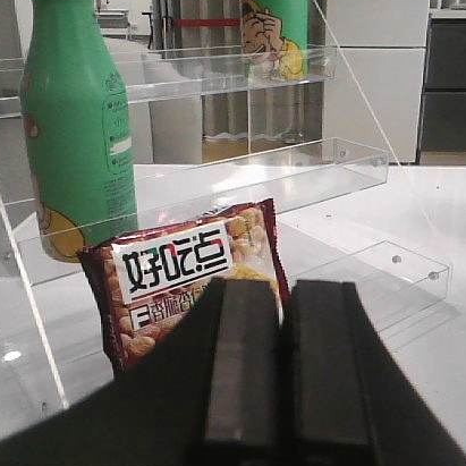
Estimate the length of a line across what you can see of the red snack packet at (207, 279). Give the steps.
Actual span ≈ 13.1 cm
Edge pixels: (99, 309), (278, 260)
Span in the image = √((278 - 99)² + (309 - 260)²) = 186 px
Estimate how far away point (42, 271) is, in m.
0.361
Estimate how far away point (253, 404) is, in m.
0.077
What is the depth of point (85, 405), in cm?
7.2
